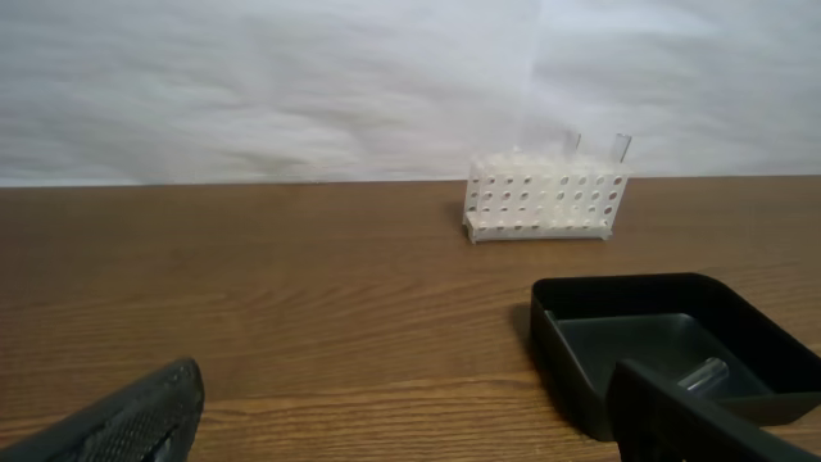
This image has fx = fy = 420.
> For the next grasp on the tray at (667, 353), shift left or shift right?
right
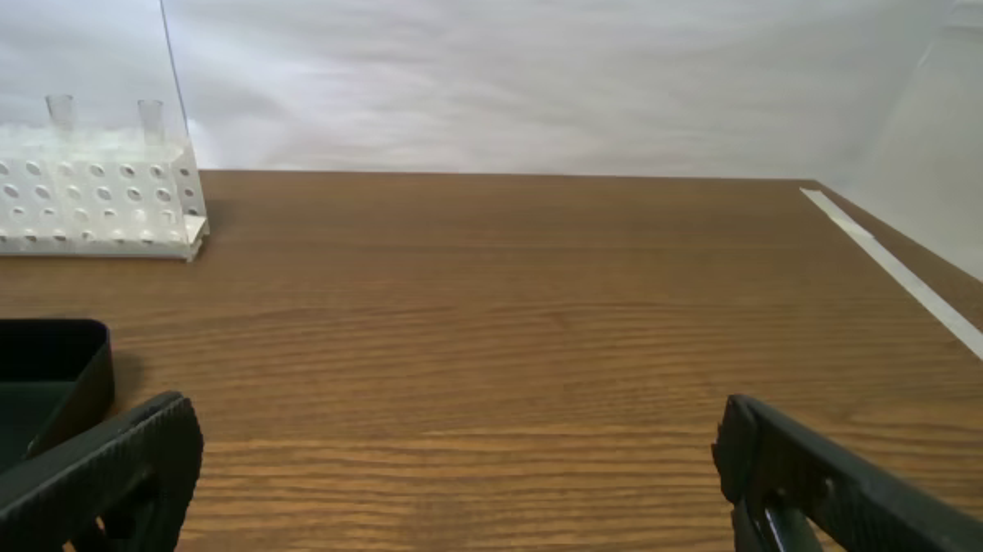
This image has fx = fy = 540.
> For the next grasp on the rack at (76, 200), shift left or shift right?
left
